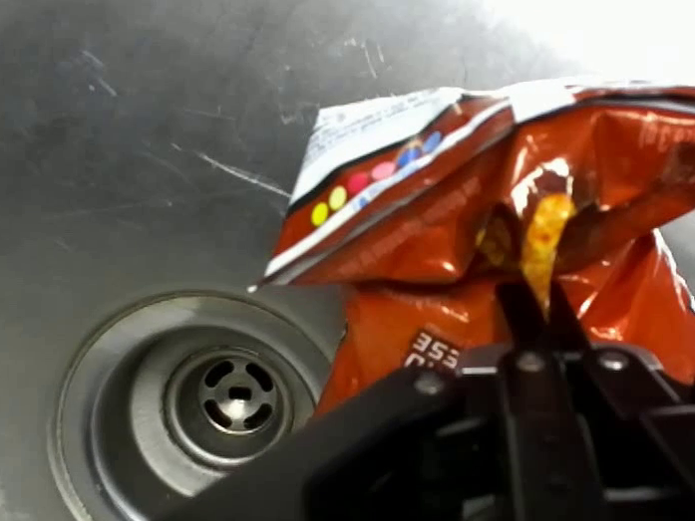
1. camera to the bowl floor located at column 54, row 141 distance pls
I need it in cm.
26.6
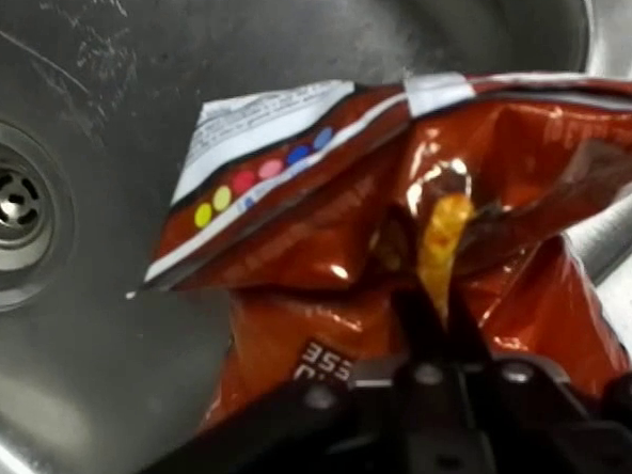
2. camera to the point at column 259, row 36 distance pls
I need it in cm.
40.9
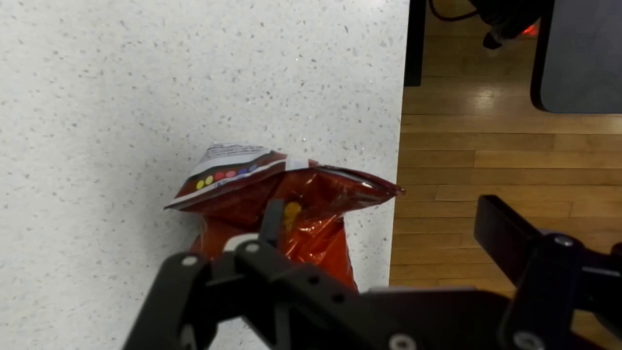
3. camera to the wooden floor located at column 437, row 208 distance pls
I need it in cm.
119.4
